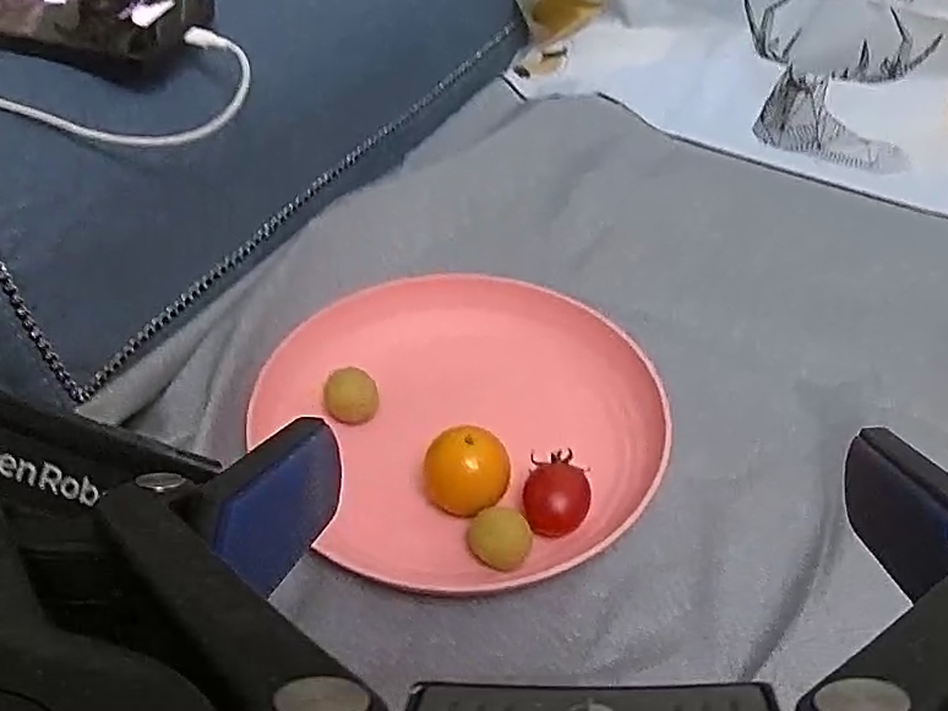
what sideways direction should the phone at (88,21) move in to be centred in the image horizontally?
Right
Measured from the camera's view, what's the offset of the orange fruit at (469,470) from the pink plate at (517,359) in left/right, up/down and forward/back?
Left 0.013m, down 0.035m, back 0.094m
The orange fruit at (469,470) narrower than 0.072m? Write 1 for yes and 0 for no.
1
Which vertical direction in the image is the pink plate at (517,359) from the red tomato at (557,486)? Answer up or down.
Up
